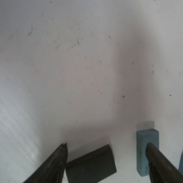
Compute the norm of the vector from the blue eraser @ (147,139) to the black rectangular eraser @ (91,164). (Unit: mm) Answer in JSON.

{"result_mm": 63}

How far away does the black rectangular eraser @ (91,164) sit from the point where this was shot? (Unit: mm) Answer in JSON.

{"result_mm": 98}

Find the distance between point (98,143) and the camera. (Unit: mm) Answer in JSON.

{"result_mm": 107}

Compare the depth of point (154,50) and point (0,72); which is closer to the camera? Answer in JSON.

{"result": "point (0,72)"}

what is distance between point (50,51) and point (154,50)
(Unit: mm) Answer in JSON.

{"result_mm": 113}

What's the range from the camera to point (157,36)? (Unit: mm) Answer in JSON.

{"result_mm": 114}

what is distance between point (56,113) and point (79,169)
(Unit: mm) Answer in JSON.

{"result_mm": 52}

